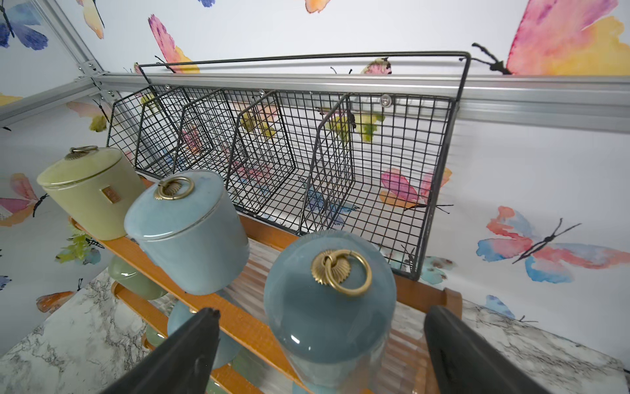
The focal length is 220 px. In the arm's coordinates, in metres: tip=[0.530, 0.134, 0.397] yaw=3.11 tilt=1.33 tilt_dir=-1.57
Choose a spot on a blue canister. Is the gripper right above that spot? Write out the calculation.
Blue canister: pixel (341, 300)
Spot straight below the gripper: (331, 338)
Gap right in the picture ≈ 0.007 m
Gap up in the picture ≈ 0.015 m
Picture right, in the arm's axes = (cos(yaw), sin(yaw)) = (cos(3.11), sin(3.11)) = (-1.000, 0.032)
Picture up, in the arm's axes = (-sin(yaw), cos(yaw)) = (-0.032, -1.000)
Move = gap right * picture right + gap up * picture up = 0.007 * (-1.000, 0.032) + 0.015 * (-0.032, -1.000) = (-0.007, -0.015) m
New position = tip + move = (0.530, 0.134) + (-0.007, -0.015) = (0.523, 0.119) m
Length of the move = sqrt((-0.007)^2 + (-0.015)^2) = 0.017 m
Lined up (within 0.02 m)? 0.017 < 0.02, so yes
